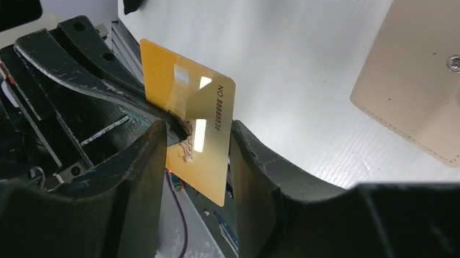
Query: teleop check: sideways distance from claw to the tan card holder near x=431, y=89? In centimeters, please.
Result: I'd say 12.6 cm right.
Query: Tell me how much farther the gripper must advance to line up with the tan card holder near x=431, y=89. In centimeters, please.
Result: The tan card holder near x=431, y=89: 2.5 cm.
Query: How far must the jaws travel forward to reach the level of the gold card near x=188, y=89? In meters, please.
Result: That'd be 0.007 m.
